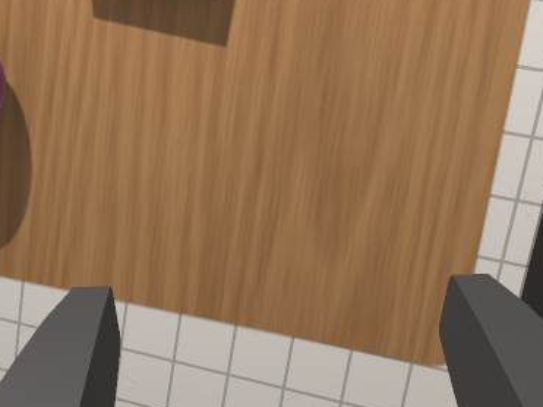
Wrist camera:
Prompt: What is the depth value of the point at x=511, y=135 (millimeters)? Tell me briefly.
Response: It's about 379 mm away.

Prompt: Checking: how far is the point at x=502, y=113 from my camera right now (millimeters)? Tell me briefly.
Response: Somewhere near 376 mm.

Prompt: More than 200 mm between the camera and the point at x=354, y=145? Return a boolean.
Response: True

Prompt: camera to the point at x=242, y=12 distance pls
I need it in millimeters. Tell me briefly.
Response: It's about 386 mm away.

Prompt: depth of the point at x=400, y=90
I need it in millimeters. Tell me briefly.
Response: Looks like 382 mm.

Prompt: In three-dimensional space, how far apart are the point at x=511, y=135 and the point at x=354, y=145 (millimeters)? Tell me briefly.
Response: The distance is about 86 mm.

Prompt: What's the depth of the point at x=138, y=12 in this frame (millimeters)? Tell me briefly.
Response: 395 mm.

